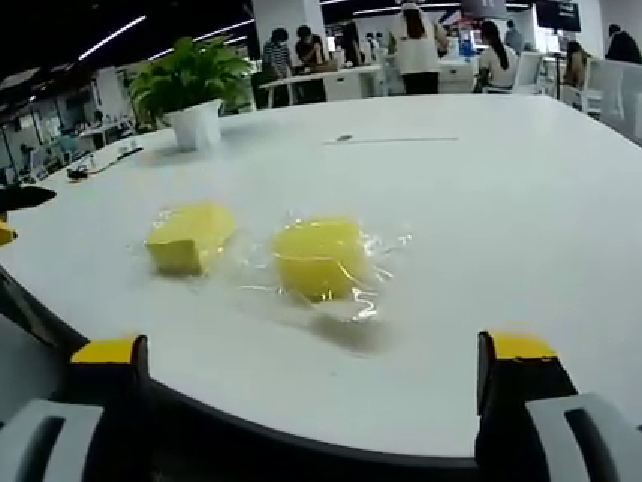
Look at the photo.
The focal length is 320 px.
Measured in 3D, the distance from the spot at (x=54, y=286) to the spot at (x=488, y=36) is 310.5 centimeters.
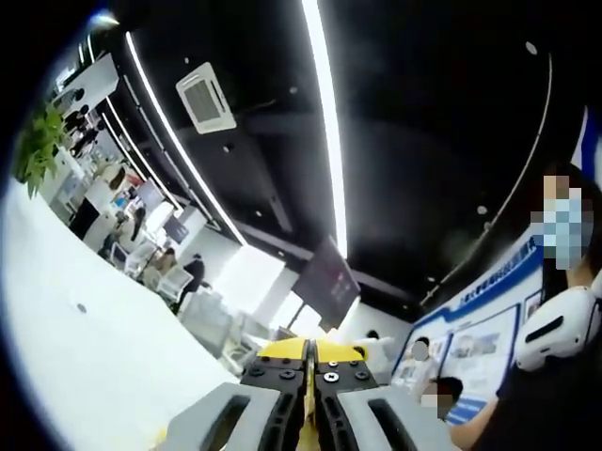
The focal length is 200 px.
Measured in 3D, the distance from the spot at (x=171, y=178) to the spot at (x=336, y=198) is 559.9 centimeters.
